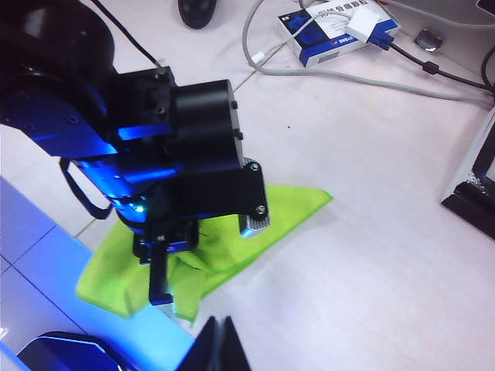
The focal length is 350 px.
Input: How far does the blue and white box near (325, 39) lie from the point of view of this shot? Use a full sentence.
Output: The distance between the lens and the blue and white box near (325, 39) is 55.9 centimeters.
